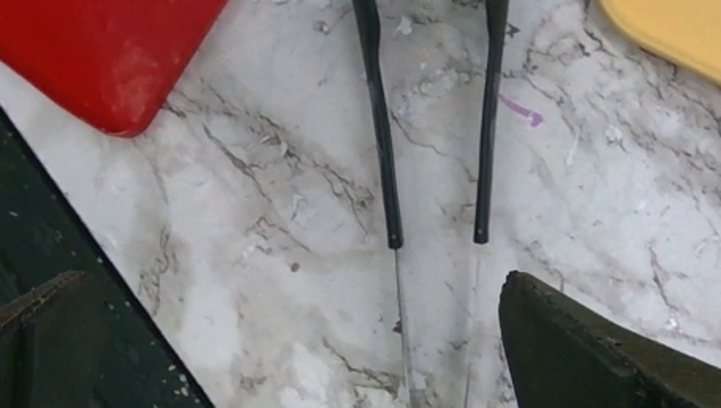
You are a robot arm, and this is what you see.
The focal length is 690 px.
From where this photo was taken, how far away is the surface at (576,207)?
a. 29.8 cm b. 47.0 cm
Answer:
a
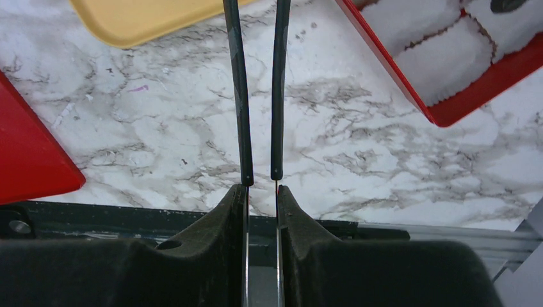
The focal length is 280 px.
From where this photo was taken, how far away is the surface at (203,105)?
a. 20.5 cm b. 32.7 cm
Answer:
b
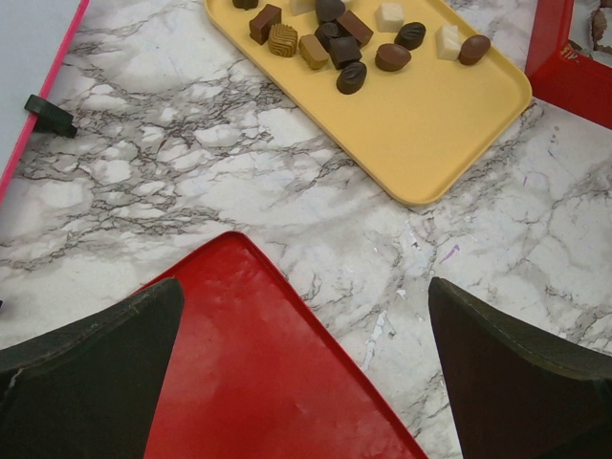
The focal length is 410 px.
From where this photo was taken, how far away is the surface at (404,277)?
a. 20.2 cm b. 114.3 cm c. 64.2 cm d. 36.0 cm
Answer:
d
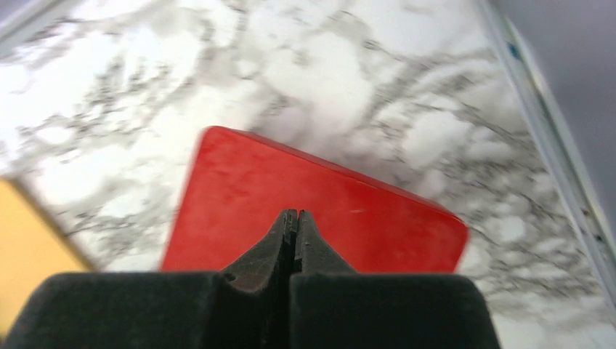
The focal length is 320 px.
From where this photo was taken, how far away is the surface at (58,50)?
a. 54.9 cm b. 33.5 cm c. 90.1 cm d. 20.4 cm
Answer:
b
